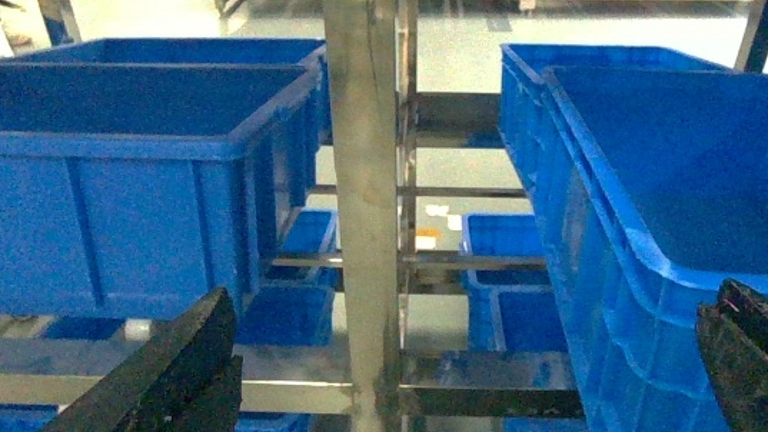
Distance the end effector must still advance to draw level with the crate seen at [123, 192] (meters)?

~0.314 meters

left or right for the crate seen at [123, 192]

left

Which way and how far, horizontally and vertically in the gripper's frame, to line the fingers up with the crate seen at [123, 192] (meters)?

0.249 meters to the left, 0.186 meters down

